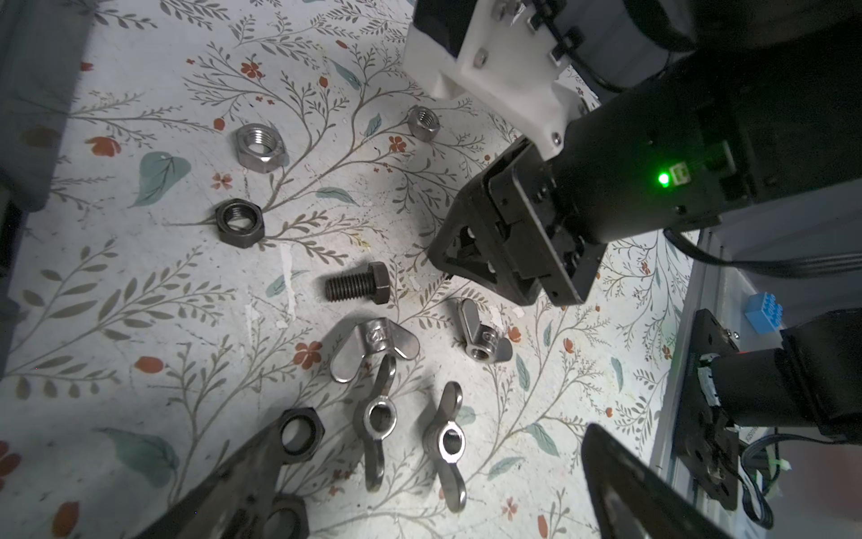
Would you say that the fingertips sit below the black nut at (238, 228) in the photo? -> yes
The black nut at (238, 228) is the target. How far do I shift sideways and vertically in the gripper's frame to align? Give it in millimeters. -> 103mm to the left, then 33mm up
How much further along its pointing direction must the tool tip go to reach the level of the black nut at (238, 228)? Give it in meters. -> approx. 0.096m
